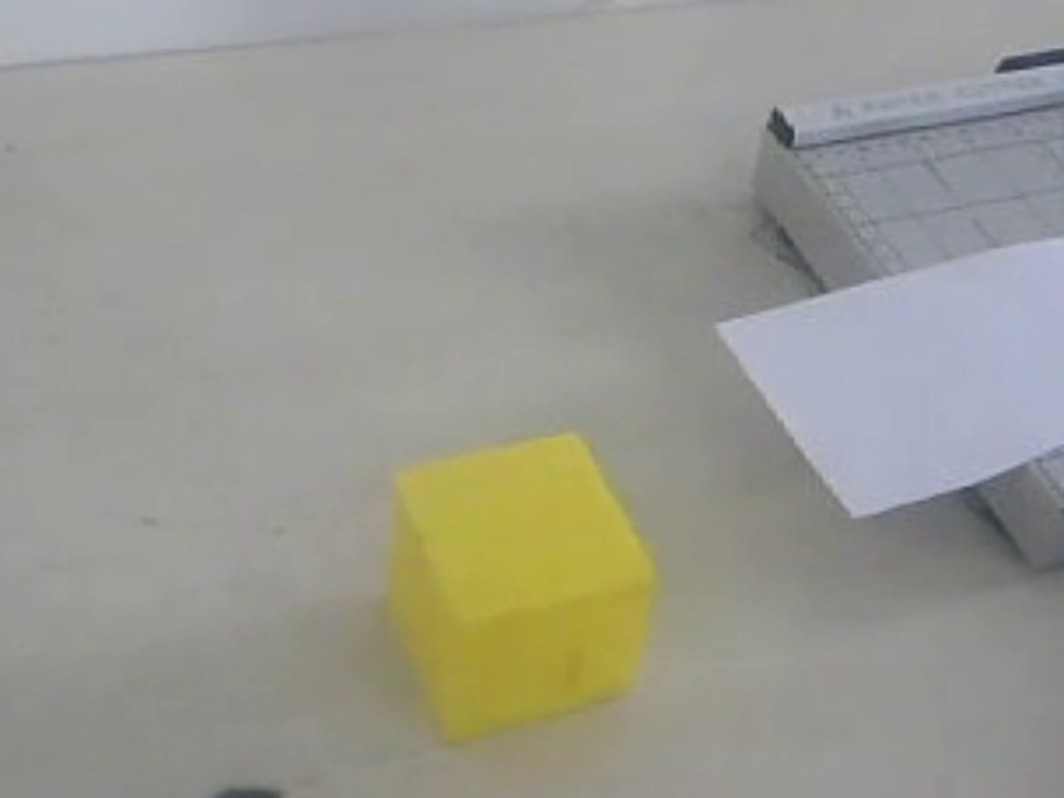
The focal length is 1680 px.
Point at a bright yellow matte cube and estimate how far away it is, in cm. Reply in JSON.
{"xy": [519, 561], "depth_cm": 48.4}
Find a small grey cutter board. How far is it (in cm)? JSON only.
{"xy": [887, 183], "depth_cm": 67.2}
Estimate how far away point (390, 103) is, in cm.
71.8
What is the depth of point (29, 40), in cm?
68.9
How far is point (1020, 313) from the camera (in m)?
0.63
